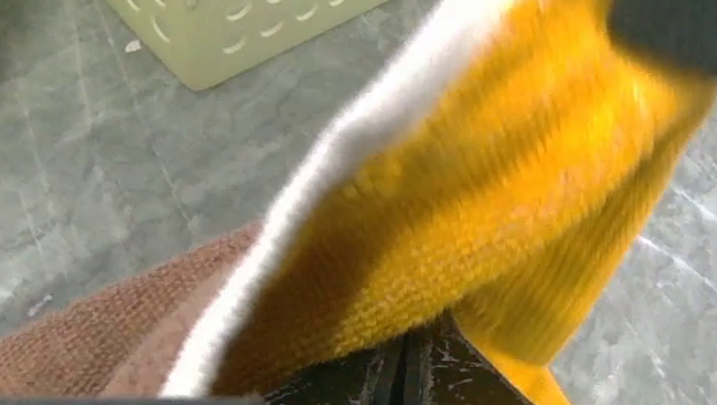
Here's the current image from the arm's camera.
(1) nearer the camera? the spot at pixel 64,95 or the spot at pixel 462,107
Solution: spot at pixel 462,107
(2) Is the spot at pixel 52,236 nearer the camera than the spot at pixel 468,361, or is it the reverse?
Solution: spot at pixel 468,361
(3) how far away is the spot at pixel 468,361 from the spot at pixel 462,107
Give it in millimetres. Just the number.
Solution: 39
